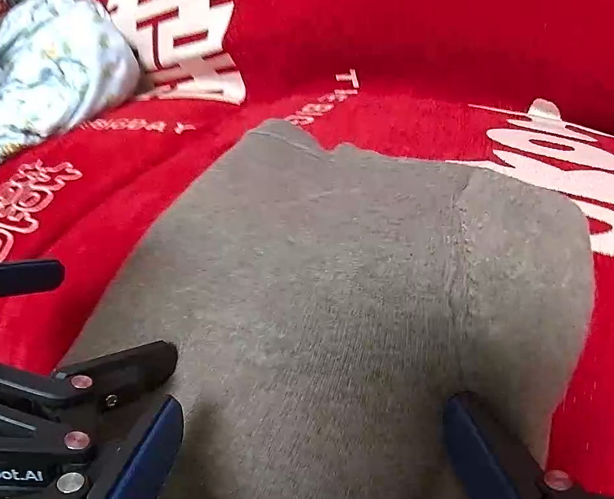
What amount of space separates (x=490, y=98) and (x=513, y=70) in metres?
0.051

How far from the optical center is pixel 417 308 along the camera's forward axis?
0.407 ft

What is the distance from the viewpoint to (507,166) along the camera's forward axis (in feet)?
0.917

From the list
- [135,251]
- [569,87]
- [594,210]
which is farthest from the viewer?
[569,87]

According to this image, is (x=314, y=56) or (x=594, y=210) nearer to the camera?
(x=594, y=210)

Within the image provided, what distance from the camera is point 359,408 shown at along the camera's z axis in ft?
0.355

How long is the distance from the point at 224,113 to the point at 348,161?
39.5 centimetres

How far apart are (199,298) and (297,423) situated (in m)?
0.068

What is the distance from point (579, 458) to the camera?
4.46 inches

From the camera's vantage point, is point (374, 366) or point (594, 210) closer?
point (374, 366)

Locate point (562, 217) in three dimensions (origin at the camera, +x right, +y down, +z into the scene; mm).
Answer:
(109, -16, 147)

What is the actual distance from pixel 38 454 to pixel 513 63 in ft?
1.566

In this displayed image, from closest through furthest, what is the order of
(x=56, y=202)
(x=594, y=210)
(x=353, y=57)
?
(x=594, y=210), (x=56, y=202), (x=353, y=57)

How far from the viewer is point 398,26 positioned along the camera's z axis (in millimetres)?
403

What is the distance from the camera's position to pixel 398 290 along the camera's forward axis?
0.132 metres

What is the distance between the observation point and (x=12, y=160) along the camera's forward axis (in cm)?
53.2

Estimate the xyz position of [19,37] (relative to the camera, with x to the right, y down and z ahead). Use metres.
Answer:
(-0.591, -0.462, 0.589)

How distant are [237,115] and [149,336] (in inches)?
16.70

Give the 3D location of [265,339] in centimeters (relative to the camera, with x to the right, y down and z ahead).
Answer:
(-1.4, 3.0, 13.3)

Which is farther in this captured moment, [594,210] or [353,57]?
[353,57]

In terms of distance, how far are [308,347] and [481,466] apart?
0.066 m

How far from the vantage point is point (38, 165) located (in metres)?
0.480

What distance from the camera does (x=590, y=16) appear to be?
27.9 centimetres
